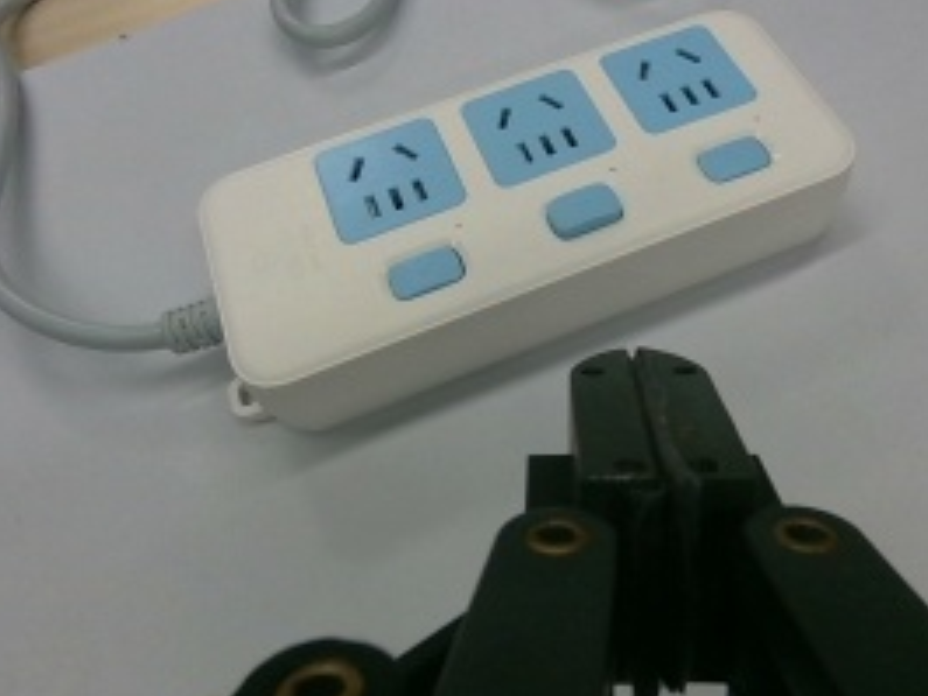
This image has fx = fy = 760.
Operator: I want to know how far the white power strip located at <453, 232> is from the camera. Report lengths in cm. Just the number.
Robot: 19
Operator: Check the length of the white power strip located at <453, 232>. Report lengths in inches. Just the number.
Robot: 7
